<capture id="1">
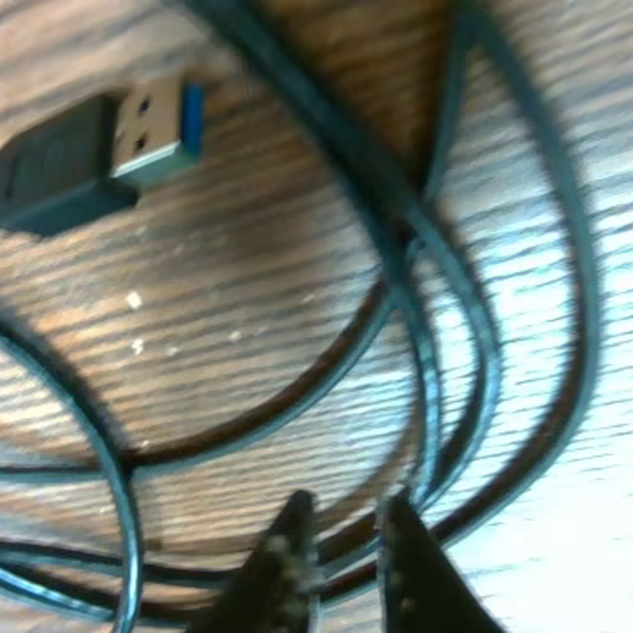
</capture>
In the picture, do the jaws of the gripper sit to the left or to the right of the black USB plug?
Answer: Right
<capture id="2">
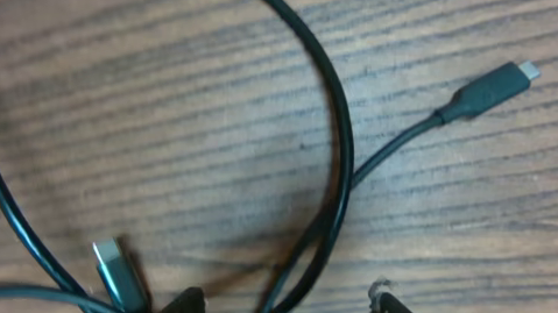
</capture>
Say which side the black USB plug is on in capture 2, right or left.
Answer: Right
